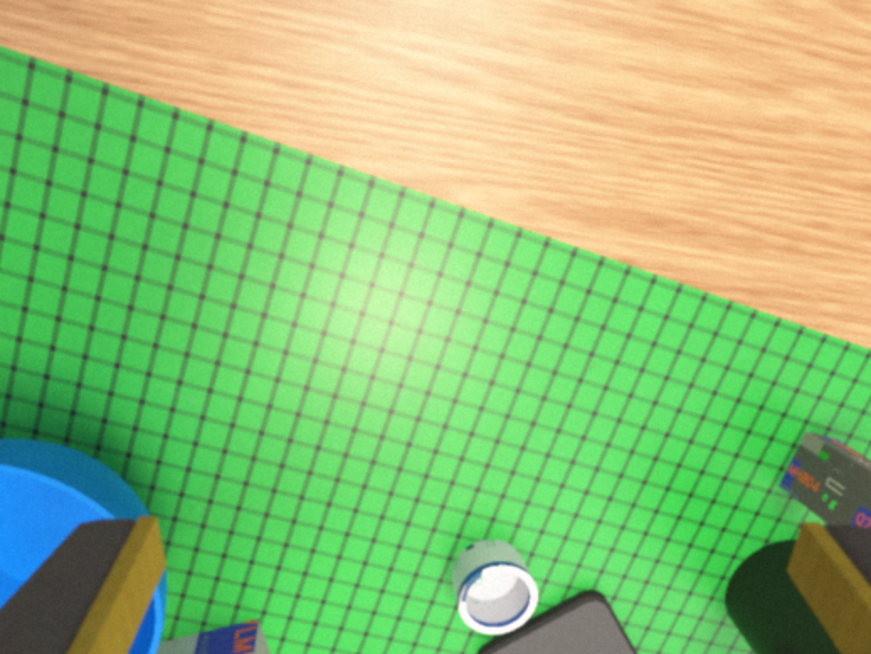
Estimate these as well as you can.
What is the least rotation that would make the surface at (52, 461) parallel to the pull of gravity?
roughly 9°
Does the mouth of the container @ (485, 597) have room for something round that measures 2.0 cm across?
yep
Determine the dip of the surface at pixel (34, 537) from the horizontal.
roughly 0°
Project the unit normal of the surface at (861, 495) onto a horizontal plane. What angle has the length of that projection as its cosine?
roughly 0°
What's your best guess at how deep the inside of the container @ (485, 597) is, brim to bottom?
roughly 2.0 cm
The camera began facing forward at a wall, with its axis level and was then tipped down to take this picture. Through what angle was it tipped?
roughly 73°
